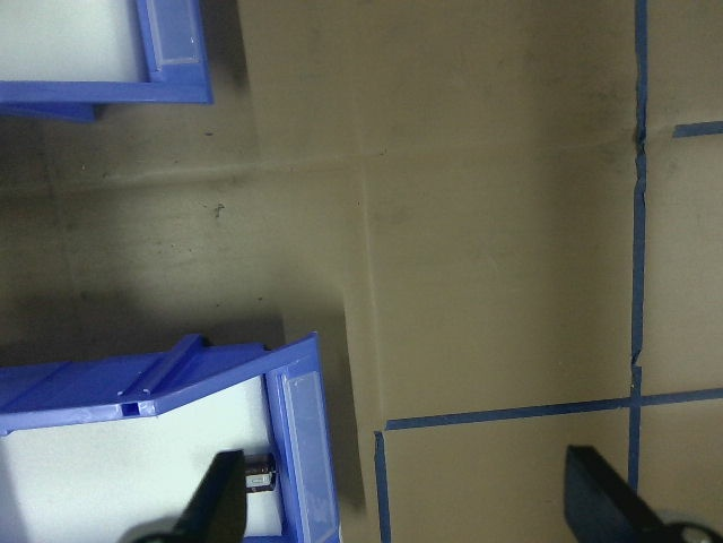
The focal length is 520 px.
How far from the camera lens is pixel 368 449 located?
480 millimetres

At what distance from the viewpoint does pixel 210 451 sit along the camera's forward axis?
45.4cm

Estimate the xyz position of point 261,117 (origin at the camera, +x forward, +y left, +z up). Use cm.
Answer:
(41.9, 8.4, 12.3)

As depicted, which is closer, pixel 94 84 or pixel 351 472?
pixel 94 84

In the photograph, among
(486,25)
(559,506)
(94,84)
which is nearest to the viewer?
(94,84)

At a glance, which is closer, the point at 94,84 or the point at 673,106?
the point at 94,84

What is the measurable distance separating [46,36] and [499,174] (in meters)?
0.361

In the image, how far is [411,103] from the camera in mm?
421

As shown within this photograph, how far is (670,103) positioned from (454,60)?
0.182 m

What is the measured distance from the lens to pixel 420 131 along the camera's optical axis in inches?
16.76

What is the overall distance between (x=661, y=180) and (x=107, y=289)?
47.7cm

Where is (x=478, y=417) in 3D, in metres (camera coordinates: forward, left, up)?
(0.477, -0.103, -0.134)

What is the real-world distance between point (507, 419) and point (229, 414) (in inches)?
9.79

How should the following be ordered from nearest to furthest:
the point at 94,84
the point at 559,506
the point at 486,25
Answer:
1. the point at 94,84
2. the point at 486,25
3. the point at 559,506

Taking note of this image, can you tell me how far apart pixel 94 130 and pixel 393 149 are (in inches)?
9.48

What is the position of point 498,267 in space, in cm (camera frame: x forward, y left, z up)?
(45.0, -11.4, 0.3)

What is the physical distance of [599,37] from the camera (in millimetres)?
415

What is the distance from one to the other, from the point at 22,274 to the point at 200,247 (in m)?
0.152

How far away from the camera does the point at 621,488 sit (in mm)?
120

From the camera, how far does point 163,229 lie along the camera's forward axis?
435 millimetres

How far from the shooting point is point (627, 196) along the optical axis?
1.446ft

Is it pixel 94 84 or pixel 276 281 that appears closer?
pixel 94 84

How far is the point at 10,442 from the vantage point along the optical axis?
0.444 m
